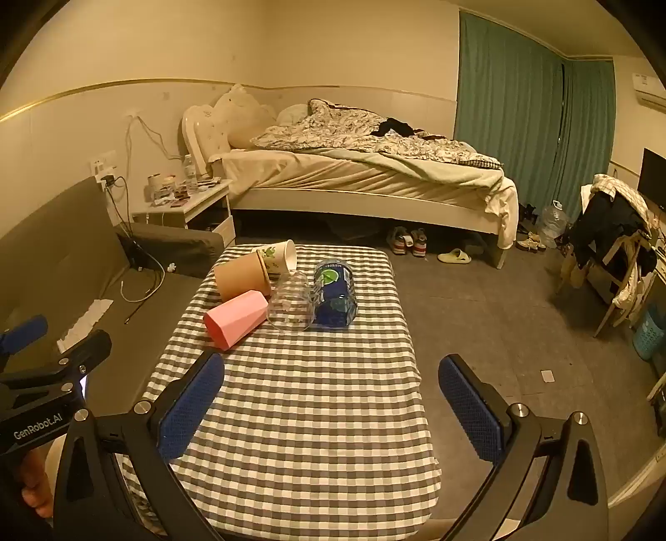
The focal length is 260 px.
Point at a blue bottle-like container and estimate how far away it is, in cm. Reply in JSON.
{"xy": [335, 298], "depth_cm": 38.5}
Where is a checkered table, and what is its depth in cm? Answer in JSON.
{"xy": [300, 400], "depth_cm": 30.8}
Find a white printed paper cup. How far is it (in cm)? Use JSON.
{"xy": [277, 256], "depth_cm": 48.3}
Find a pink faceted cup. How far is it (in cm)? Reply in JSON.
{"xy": [236, 318], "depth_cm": 35.1}
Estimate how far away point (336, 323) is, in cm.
40.8
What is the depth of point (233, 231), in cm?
153.0
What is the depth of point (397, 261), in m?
1.53
